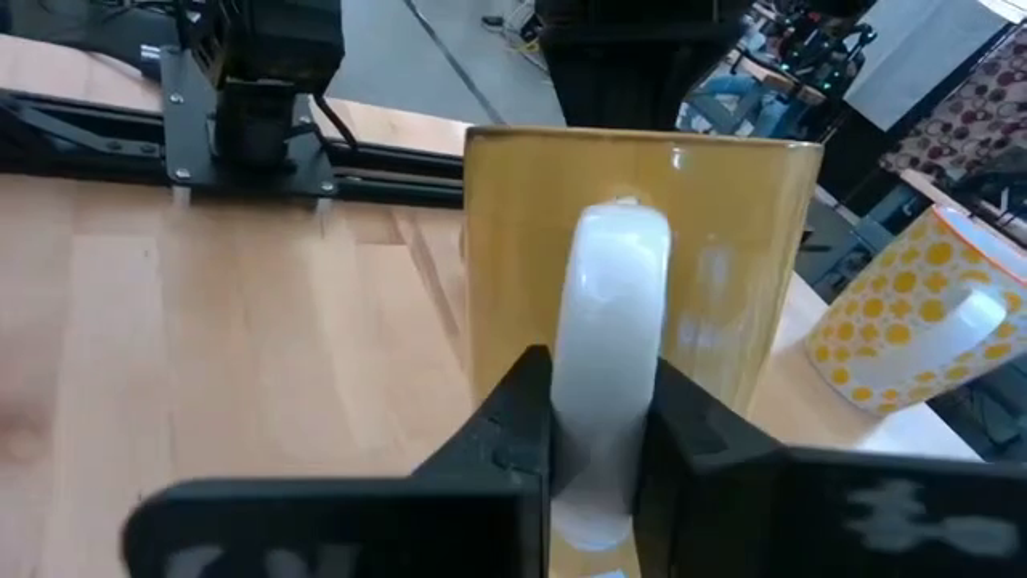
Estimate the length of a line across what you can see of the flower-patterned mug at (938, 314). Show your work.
Actual span ≈ 13.1 cm
Opposite edges: (849, 399), (1013, 245)
Apparent span = sqrt((1013 - 849)^2 + (399 - 245)^2) = 225 px
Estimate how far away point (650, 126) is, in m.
0.173
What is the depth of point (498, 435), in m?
0.069
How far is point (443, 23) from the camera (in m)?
3.835
